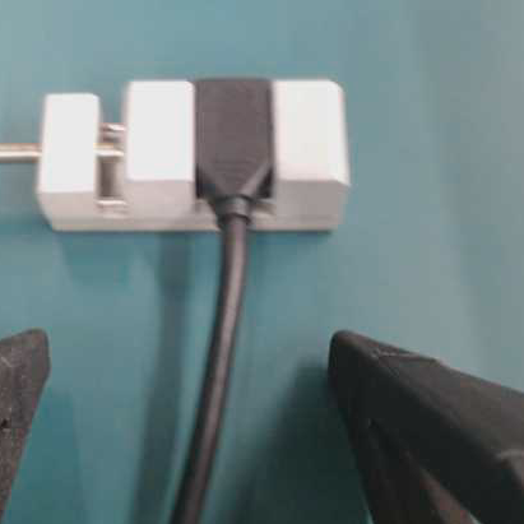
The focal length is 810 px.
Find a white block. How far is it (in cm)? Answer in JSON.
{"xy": [70, 126], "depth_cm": 18.1}
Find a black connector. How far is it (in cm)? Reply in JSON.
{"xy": [232, 107], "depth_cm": 17.4}
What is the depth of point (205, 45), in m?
0.211
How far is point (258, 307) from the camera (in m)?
0.183
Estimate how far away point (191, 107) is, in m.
0.175
